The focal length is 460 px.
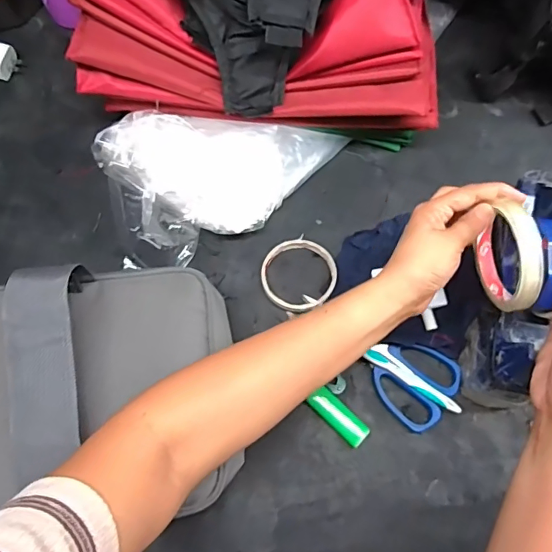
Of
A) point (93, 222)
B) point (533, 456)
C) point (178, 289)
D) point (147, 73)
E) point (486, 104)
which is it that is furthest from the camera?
point (486, 104)

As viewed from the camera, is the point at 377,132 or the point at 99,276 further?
the point at 377,132

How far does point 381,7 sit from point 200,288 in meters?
0.336

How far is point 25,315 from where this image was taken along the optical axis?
0.368 metres

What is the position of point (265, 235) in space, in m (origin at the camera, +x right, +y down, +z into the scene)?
(-0.013, -0.047, 0.530)

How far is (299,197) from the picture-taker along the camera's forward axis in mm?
544

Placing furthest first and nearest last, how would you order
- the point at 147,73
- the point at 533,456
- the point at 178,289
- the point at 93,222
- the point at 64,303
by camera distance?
1. the point at 93,222
2. the point at 147,73
3. the point at 178,289
4. the point at 64,303
5. the point at 533,456

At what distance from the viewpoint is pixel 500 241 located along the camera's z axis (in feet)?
1.312

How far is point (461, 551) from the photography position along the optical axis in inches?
16.57

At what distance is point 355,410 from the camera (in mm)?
469

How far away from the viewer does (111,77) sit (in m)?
0.503

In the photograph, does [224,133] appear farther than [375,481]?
Yes

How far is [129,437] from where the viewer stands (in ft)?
0.935

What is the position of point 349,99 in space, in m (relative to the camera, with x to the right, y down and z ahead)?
(0.080, -0.191, 0.498)

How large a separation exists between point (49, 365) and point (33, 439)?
0.057 metres

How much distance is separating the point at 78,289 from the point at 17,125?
0.291 metres

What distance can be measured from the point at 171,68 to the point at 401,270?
13.14 inches

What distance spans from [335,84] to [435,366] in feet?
1.052

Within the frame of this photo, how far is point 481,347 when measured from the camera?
1.445 feet

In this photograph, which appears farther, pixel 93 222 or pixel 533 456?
pixel 93 222

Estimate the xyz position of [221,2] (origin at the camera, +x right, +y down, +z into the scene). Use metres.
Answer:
(-0.056, -0.282, 0.474)

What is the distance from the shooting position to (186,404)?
0.307 m

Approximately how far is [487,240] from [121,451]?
1.118 ft
